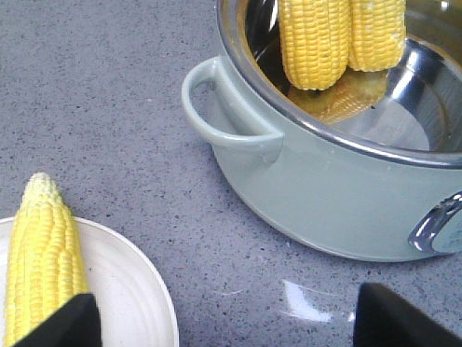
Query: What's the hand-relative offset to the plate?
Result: 5.6cm to the left, 11.5cm down and 15.6cm forward to get there.
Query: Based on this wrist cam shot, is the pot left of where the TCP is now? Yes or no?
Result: No.
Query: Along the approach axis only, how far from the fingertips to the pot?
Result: Approx. 12.6cm.
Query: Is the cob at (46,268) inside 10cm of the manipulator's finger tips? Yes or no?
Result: No.
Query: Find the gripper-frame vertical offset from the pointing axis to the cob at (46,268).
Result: The up/down offset of the cob at (46,268) from the tool axis, in the end effector's frame, is 6.6cm down.
